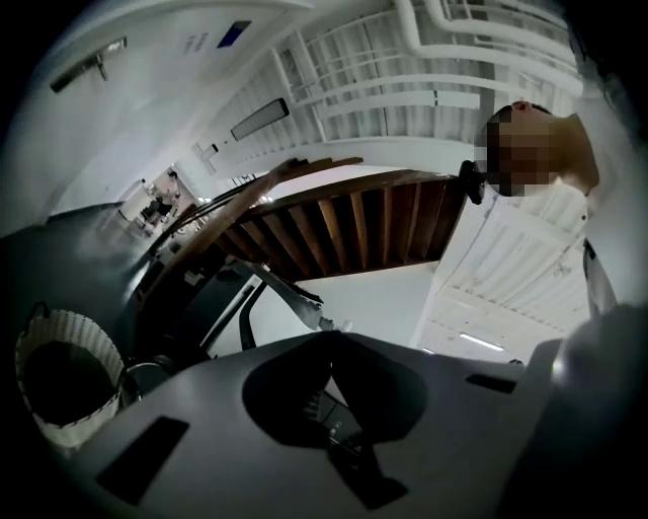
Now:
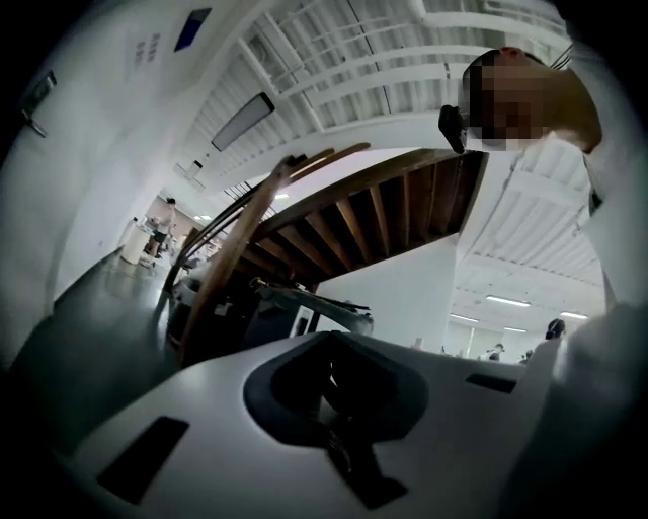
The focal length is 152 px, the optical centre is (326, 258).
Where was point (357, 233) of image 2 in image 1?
[337, 238]
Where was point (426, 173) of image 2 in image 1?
[409, 192]
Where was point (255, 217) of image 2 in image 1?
[247, 201]
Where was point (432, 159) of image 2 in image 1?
[414, 178]
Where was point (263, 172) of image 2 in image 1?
[269, 169]
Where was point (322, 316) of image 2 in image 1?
[269, 288]
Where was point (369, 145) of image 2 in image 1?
[362, 160]
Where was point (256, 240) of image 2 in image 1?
[241, 221]
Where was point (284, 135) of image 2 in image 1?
[294, 139]
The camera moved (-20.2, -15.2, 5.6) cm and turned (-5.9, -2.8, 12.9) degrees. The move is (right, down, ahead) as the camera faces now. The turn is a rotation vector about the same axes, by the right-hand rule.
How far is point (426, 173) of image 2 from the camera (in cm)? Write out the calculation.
In image 1: (409, 192)
Lens distortion: too large to triangulate
Depth: about 100.7 cm
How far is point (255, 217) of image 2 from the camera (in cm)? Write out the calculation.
In image 1: (247, 201)
Lens distortion: too large to triangulate
Depth: about 133.4 cm
